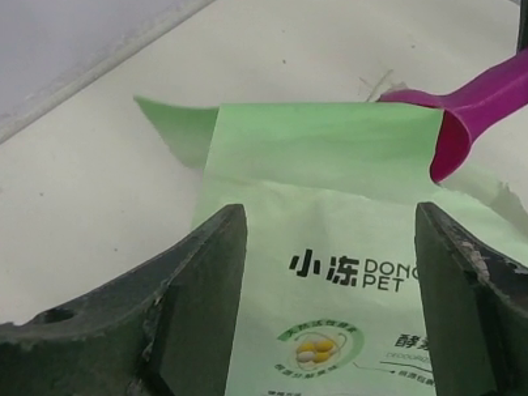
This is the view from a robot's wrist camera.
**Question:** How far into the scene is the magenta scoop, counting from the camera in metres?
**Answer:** 0.264 m

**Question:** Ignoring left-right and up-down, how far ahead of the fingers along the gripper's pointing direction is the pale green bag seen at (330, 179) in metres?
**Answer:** 0.053 m

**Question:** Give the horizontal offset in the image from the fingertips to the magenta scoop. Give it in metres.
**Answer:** Right by 0.090 m

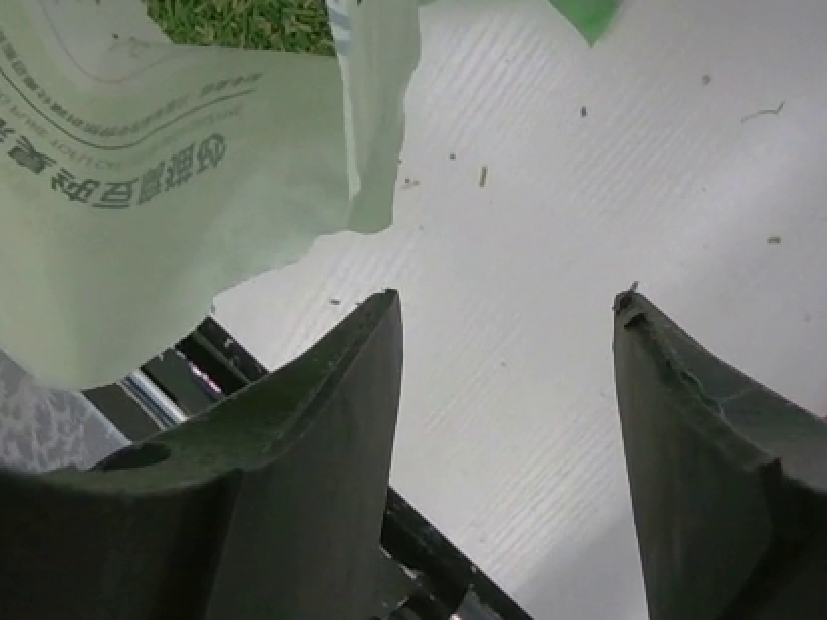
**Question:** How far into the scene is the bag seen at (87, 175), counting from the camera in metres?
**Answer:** 0.209 m

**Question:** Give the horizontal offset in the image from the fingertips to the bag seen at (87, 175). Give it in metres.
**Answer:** Left by 0.113 m

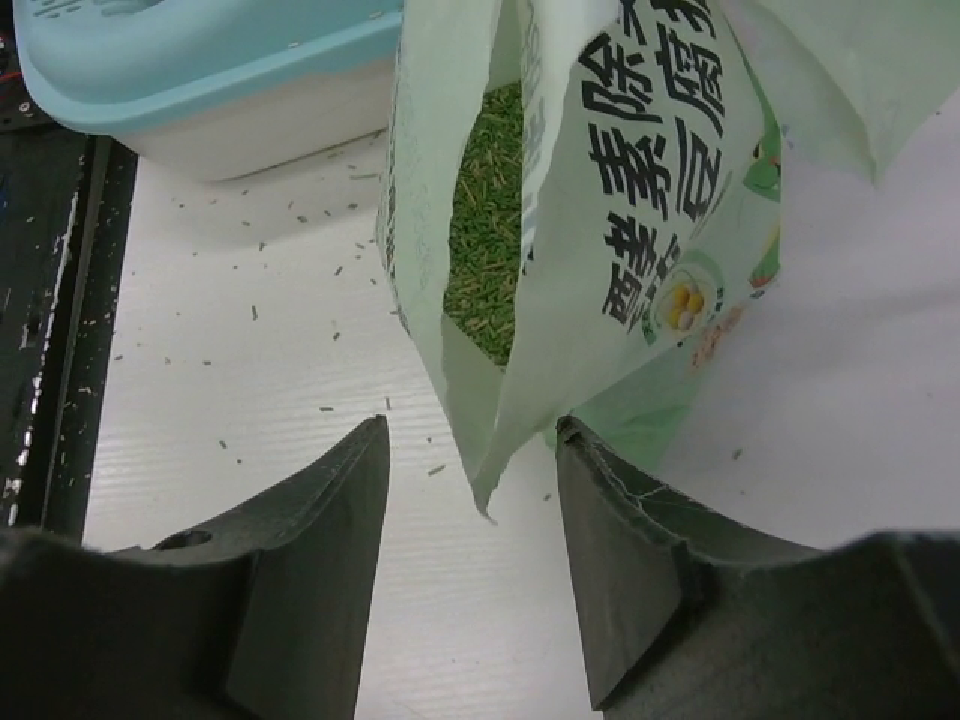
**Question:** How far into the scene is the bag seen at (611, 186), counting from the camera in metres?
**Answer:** 0.133 m

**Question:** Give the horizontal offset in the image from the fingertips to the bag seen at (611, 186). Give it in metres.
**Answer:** Right by 0.032 m

